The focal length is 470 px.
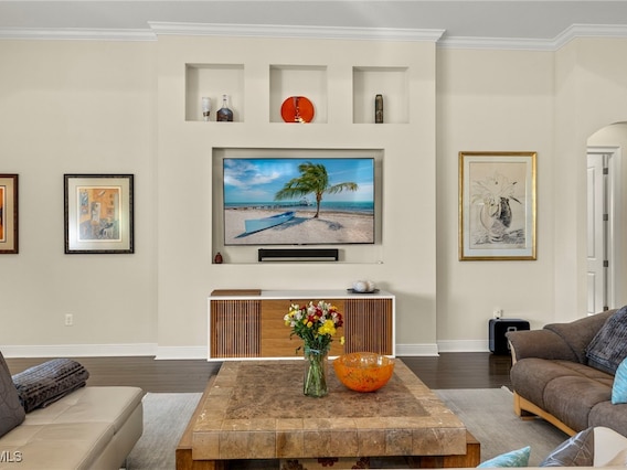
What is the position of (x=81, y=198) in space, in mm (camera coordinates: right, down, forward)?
(-2438, -388, 4829)

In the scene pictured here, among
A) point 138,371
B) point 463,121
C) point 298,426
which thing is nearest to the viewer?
point 298,426

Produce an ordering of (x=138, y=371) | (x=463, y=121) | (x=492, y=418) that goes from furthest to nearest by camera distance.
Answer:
(x=463, y=121) > (x=138, y=371) > (x=492, y=418)

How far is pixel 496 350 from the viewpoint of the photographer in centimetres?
495

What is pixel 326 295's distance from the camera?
456 cm

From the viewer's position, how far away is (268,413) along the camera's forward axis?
2.13 meters

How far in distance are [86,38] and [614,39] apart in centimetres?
552

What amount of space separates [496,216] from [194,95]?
355 centimetres

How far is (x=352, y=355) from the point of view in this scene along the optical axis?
2598mm

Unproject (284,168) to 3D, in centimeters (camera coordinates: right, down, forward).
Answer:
(-31, -71, 497)

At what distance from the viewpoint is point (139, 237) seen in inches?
194

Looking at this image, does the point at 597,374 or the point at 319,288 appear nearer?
the point at 597,374

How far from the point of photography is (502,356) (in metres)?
4.88

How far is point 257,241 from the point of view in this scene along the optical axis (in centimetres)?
497

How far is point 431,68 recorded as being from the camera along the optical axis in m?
5.01

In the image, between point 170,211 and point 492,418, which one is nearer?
point 492,418

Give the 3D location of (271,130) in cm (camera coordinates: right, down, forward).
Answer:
(-45, -109, 488)

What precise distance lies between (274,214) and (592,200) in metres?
4.22

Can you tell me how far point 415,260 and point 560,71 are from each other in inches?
104

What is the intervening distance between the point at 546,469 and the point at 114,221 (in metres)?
4.68

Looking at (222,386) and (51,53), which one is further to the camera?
(51,53)

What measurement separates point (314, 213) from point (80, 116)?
8.76 ft

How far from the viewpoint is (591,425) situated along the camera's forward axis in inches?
94.3
